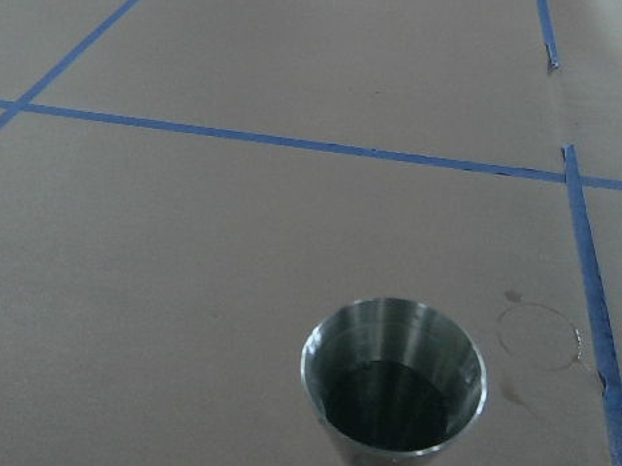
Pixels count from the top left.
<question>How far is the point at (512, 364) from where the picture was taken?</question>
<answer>299 millimeters</answer>
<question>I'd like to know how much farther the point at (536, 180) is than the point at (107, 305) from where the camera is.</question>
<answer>75 millimeters</answer>
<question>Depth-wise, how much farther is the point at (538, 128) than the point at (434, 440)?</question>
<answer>269 millimeters</answer>
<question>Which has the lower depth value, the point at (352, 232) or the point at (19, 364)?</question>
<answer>the point at (19, 364)</answer>
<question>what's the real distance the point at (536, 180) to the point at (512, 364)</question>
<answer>154 millimeters</answer>
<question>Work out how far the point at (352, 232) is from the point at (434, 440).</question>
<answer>198 millimeters</answer>
